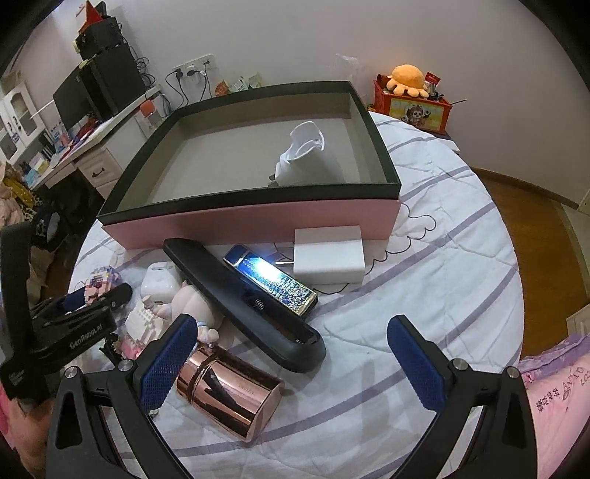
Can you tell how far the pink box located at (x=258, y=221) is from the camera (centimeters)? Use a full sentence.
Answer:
The distance between the lens and the pink box located at (x=258, y=221) is 16.9 centimeters.
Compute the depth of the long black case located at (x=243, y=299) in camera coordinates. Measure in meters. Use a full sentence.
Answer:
From where the picture was taken, the long black case located at (x=243, y=299) is about 0.135 meters away.
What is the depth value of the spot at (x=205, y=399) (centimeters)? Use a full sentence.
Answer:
The z-distance from the camera to the spot at (x=205, y=399) is 9.9 centimeters.
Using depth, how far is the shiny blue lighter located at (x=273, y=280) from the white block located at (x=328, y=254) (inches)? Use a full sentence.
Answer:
The actual distance between the shiny blue lighter located at (x=273, y=280) and the white block located at (x=328, y=254) is close to 1.7 inches.
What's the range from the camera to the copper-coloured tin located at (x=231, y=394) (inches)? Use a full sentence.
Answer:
The copper-coloured tin located at (x=231, y=394) lies at roughly 3.9 inches from the camera.
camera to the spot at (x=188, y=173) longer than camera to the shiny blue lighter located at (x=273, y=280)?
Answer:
yes
